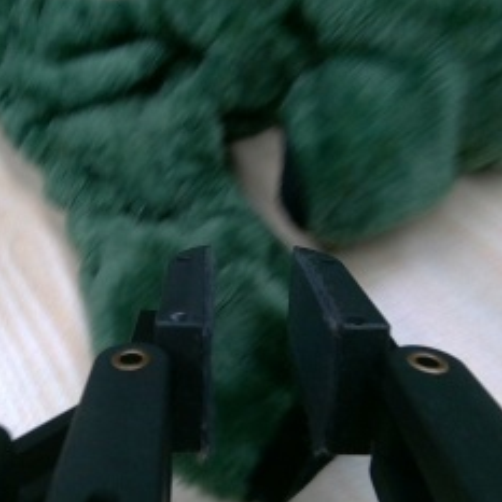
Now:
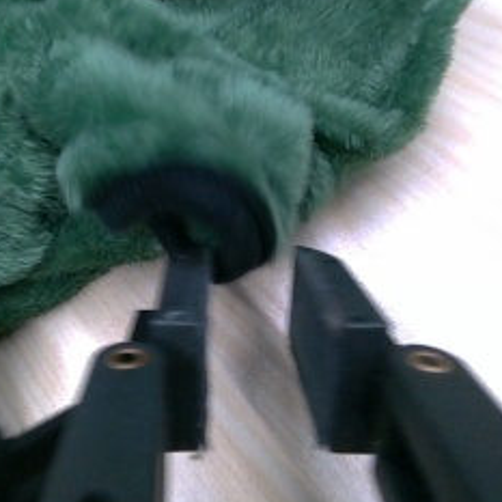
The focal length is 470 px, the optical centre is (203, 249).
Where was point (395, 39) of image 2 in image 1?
out of view
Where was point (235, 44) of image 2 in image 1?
out of view
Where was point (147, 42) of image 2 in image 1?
out of view
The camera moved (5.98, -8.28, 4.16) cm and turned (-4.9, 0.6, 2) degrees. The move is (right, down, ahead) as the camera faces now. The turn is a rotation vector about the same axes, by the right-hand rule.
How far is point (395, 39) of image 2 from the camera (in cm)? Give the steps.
Match in image 1: out of view, so can't triangulate
Estimated depth ≈ 12.7 cm
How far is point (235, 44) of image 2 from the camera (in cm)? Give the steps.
Match in image 1: out of view, so can't triangulate
Estimated depth ≈ 14.1 cm
